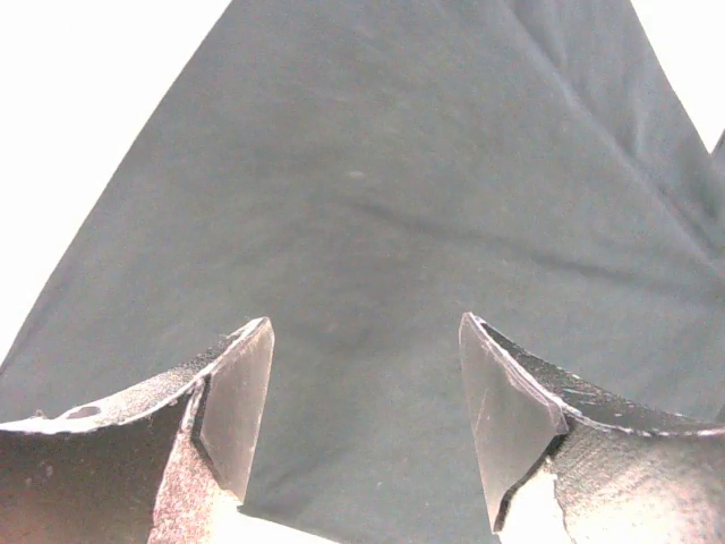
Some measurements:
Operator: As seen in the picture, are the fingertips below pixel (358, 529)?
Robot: no
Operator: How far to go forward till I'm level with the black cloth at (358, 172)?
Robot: 6.6 inches
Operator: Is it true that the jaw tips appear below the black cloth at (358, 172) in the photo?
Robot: yes
